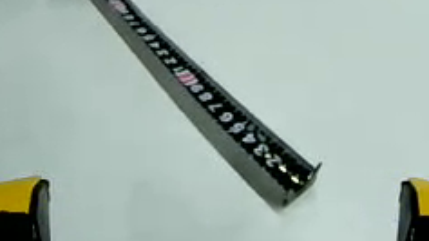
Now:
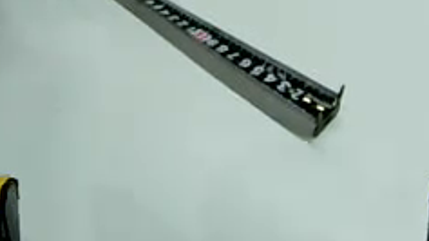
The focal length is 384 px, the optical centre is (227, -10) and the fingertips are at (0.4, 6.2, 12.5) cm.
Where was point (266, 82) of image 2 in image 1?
[244, 143]
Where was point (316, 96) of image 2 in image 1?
[292, 166]
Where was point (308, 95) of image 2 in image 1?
[284, 163]
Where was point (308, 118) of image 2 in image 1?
[279, 189]
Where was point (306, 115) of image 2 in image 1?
[278, 185]
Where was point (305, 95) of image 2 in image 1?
[281, 163]
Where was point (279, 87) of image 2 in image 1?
[256, 151]
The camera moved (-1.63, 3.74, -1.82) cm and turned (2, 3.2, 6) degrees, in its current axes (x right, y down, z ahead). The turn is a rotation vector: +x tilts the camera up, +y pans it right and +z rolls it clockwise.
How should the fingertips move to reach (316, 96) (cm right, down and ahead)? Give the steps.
In image 1: (292, 166)
Lens distortion: too large to triangulate
Estimated depth ~ 20.3 cm
Right of the camera ~ 4.9 cm
Down from the camera ~ 5.8 cm
From the fingertips = (right, down, depth) - fingertips = (4.9, 5.8, 20.3) - (0.4, 6.2, 12.5) = (4.5, -0.4, 7.8) cm
Is that point where the fingertips would close? no
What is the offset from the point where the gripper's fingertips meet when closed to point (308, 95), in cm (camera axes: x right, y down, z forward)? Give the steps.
In image 1: (284, 163)
Lens distortion: too large to triangulate
Estimated depth ~ 20.5 cm
Right of the camera ~ 4.5 cm
Down from the camera ~ 5.8 cm
From the fingertips = (right, down, depth) - fingertips = (4.5, 5.8, 20.5) - (0.4, 6.2, 12.5) = (4.1, -0.4, 8.0) cm
Is that point where the fingertips would close? no
